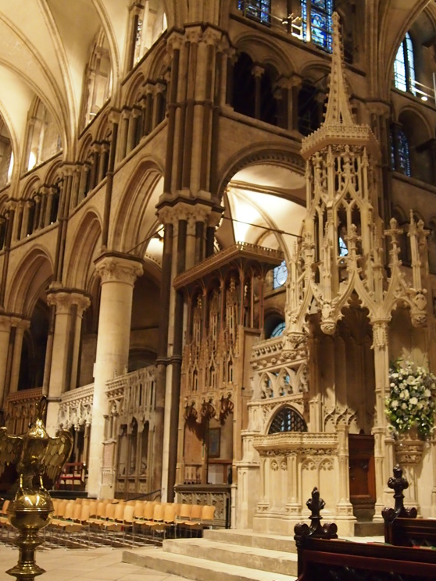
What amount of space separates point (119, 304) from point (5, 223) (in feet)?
35.4

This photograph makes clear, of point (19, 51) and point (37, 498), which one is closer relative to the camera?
point (37, 498)

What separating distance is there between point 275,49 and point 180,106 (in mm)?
3844

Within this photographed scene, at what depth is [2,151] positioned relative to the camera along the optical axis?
29.3 metres

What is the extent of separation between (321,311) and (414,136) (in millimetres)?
13401

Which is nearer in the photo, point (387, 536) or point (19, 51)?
point (387, 536)

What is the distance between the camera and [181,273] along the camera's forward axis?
14.4 metres

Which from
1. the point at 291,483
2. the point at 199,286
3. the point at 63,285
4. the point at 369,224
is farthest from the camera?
the point at 63,285

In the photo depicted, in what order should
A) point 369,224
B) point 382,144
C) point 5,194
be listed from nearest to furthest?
point 369,224 → point 382,144 → point 5,194

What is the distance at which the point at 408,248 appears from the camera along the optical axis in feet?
58.1

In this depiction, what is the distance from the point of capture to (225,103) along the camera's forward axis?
1635 cm

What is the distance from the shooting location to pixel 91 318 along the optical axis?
89.1 feet

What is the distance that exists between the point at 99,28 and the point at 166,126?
320 inches

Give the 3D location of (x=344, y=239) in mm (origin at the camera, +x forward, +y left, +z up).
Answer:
(9107, -1752, 710)

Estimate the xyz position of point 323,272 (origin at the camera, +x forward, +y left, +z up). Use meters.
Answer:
(8.81, -1.41, 0.25)

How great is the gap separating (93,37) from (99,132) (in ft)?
12.6

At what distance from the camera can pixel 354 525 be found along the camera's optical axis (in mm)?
7235

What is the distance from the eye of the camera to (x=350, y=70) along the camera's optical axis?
61.2 feet

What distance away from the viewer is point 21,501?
3374mm

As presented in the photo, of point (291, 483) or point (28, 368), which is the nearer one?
point (291, 483)

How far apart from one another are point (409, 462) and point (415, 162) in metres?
13.8

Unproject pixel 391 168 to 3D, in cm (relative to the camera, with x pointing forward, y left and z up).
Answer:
(1855, -492, 346)

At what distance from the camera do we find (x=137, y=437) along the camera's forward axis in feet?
48.6
